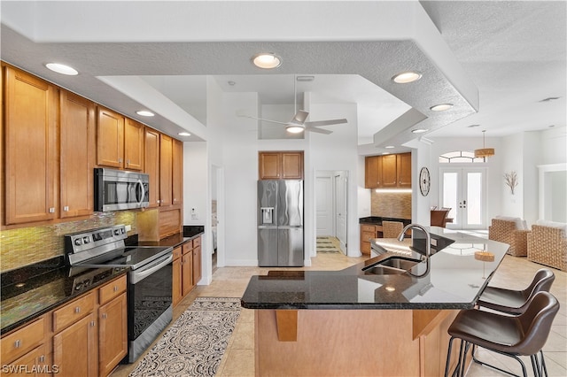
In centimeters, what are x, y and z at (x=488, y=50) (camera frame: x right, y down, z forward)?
(201, -136, 266)

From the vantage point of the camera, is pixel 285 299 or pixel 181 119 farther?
pixel 181 119

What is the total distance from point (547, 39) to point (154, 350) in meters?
4.69

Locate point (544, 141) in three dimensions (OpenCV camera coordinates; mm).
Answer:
(7164, -1301, 7453)

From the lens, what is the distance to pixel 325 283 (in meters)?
1.71

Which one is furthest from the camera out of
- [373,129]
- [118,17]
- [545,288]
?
[373,129]

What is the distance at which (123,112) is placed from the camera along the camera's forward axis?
268 cm

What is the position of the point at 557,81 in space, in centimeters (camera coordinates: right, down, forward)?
(384, -150, 380)

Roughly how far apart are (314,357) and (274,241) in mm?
3682

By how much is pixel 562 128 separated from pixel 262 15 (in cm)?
907

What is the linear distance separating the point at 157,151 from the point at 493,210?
9749 millimetres

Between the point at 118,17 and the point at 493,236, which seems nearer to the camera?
the point at 118,17

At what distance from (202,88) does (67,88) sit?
2.37 metres

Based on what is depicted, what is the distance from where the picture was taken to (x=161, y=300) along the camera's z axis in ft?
9.26

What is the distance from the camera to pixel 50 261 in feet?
7.28

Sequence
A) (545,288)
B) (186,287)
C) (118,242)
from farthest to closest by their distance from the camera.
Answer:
(186,287), (118,242), (545,288)

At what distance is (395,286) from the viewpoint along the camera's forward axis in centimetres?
166

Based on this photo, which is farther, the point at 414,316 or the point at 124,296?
the point at 124,296

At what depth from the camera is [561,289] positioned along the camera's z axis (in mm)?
4117

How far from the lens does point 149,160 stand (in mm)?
3242

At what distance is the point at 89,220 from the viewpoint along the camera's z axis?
2.72 metres

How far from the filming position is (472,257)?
8.14ft

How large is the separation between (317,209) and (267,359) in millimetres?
7256
